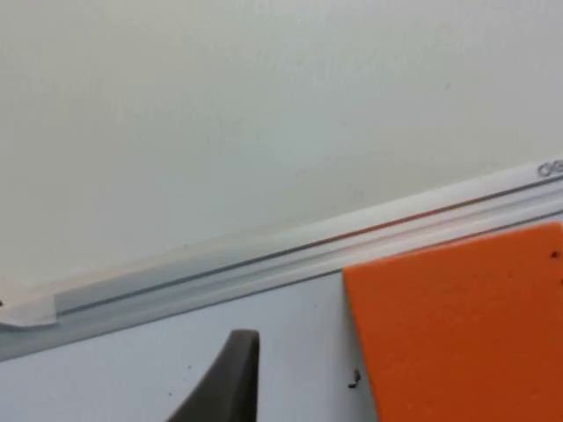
(1) What distance separates pixel (238, 104) from the camera? Reply in plain English.
Solution: The camera sees pixel (238, 104) at a depth of 187mm.
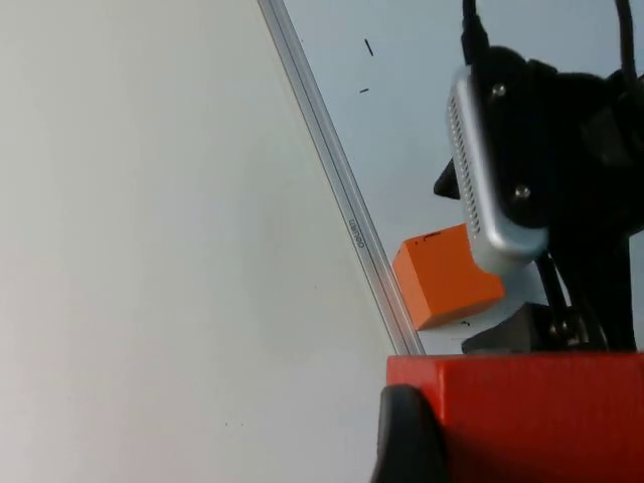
(2) What distance separates pixel (56, 364) from the camera? Reply in plain English.
Solution: The camera sees pixel (56, 364) at a depth of 399mm.
